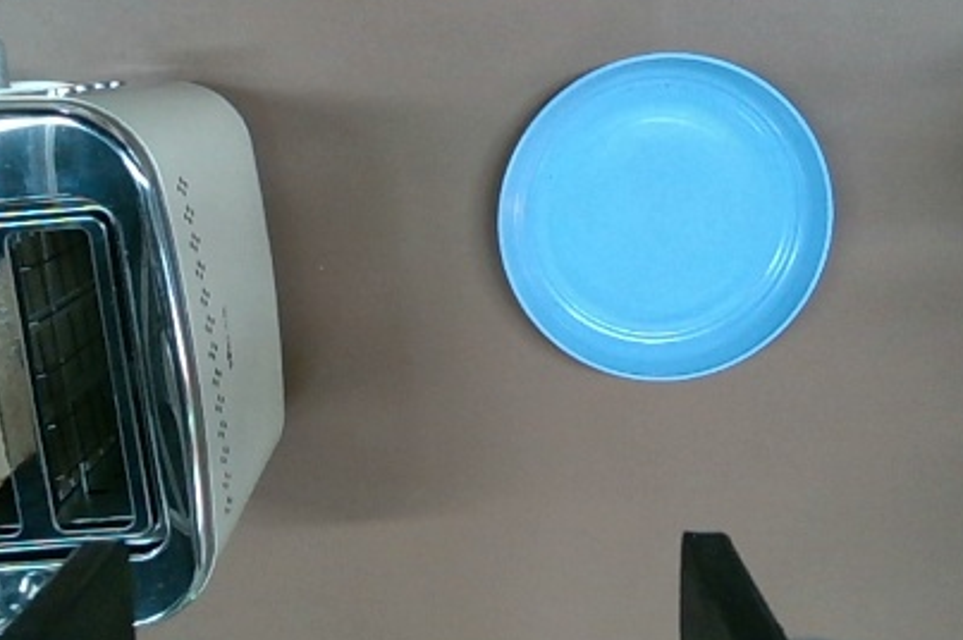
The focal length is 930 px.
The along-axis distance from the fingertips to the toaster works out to 8.9 inches.
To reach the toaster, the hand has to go left.
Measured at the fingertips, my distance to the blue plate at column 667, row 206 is 16.7 inches.
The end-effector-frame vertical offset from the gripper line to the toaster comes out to 1.6 inches up.
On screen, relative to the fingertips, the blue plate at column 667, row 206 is higher.
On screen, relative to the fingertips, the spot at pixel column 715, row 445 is higher.
